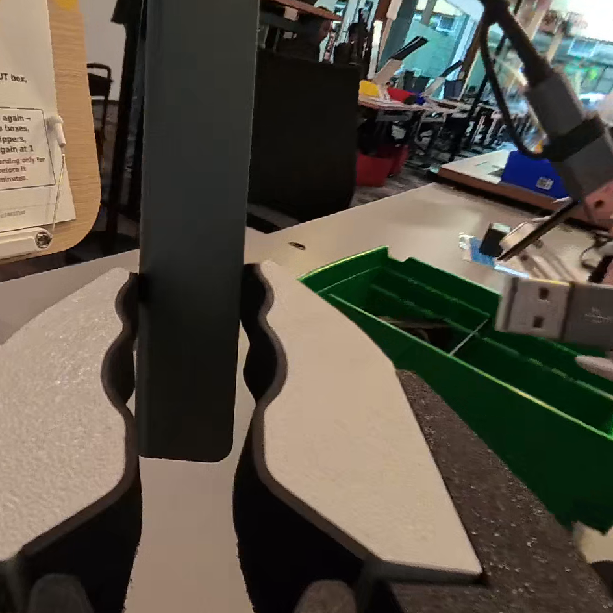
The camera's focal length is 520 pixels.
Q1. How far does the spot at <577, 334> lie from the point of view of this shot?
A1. ~12.5 centimeters

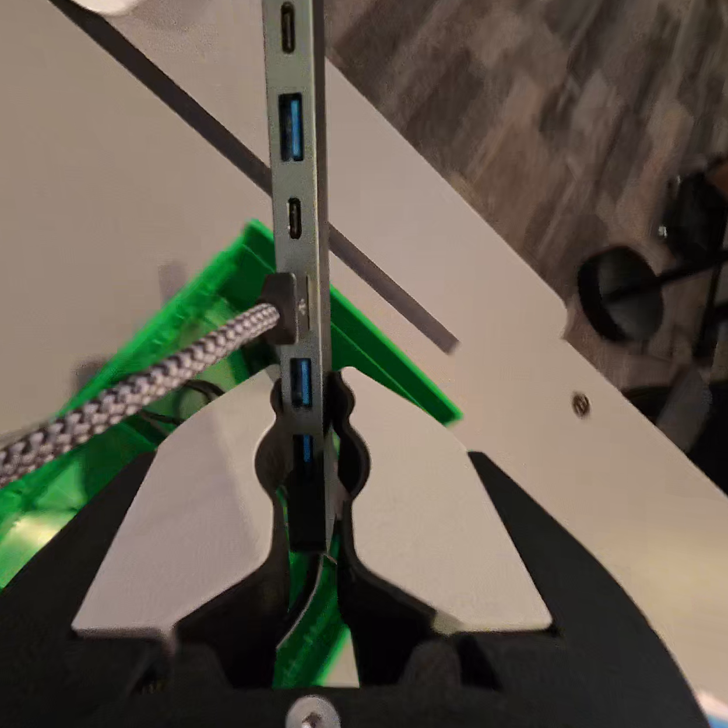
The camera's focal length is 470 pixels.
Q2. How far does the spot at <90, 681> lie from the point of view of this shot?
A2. ~5.2 centimeters

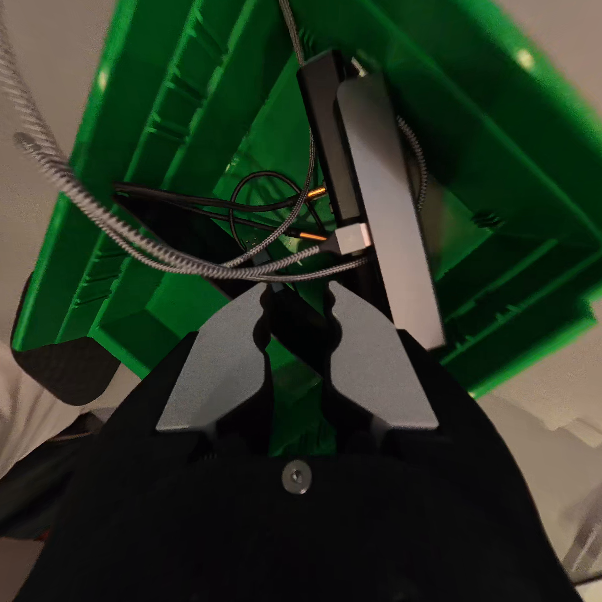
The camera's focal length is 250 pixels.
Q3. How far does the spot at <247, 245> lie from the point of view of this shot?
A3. ~21.6 centimeters

